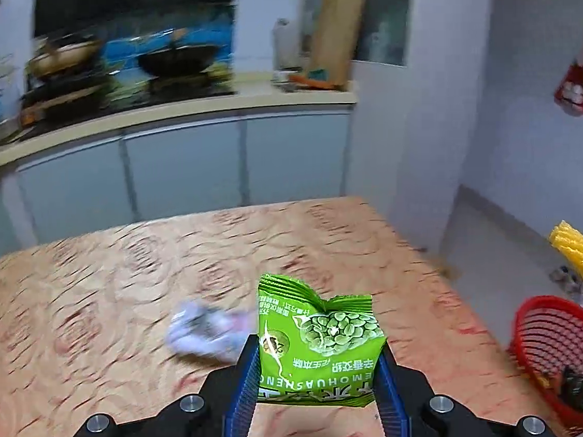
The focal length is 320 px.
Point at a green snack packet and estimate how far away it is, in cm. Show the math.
Location: (320, 348)
Endpoints: (259, 338), (384, 342)
Span in pixels = sqrt((384 - 259)**2 + (342 - 338)**2) = 125 px
Actual span ~ 4.5 cm
Distance = focal length * actual span / span in pixels = 320 * 4.5 / 125 = 11.5 cm
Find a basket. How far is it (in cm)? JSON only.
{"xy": [556, 334], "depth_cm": 37.0}
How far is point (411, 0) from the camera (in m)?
0.606
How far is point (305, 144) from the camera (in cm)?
101.1
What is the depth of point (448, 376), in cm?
25.8
